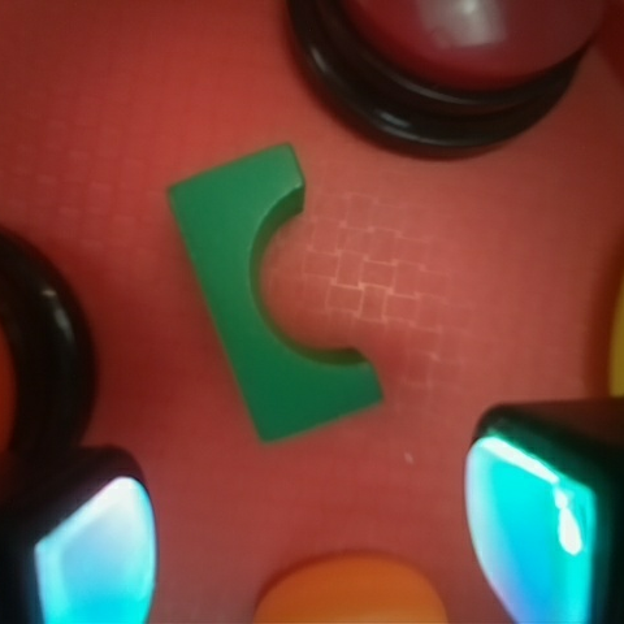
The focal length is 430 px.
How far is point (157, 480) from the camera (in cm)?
12.2
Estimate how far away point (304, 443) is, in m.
0.124
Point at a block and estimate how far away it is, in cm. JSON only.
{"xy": [247, 312], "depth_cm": 9.1}
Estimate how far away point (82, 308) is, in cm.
11.9
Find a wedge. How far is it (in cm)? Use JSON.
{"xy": [350, 592], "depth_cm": 11.5}
